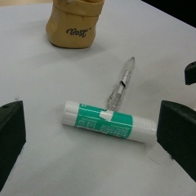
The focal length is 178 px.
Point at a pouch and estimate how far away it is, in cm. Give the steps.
Pixel: (74, 22)
Endpoints: (47, 24), (96, 24)
Size in the image = 96 - 47 = 49 px
Physical size: about 7.8 cm
Distance from the camera = focal length * physical size / size in the image = 178 * 7.8 / 49 = 28.3 cm
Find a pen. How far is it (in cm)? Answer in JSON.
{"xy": [121, 84], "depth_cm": 24.7}
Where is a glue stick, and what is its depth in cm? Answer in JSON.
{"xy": [109, 121], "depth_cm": 17.8}
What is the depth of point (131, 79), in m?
0.274
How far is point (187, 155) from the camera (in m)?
0.077
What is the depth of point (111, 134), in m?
0.184
